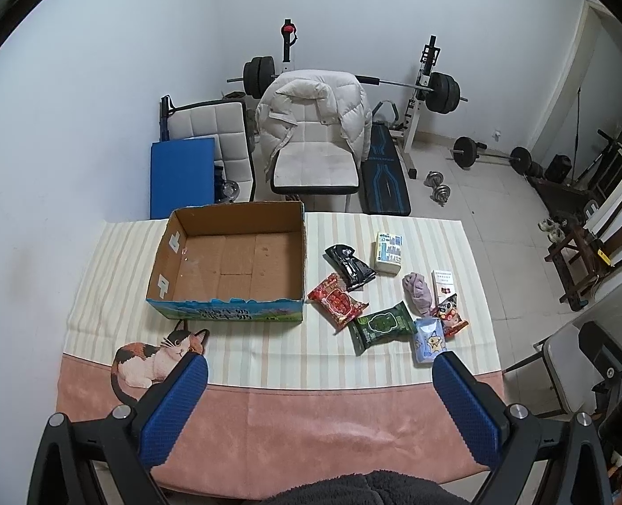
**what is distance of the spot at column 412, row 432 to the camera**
43.9 cm

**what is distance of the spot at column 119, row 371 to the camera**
48.7 cm

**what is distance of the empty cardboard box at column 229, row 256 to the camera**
66.5 cm

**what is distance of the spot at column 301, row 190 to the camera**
127.5 cm

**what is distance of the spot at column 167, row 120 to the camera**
101.3 cm

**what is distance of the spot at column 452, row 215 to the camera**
174.8 cm

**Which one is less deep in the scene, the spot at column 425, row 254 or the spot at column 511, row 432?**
The spot at column 511, row 432

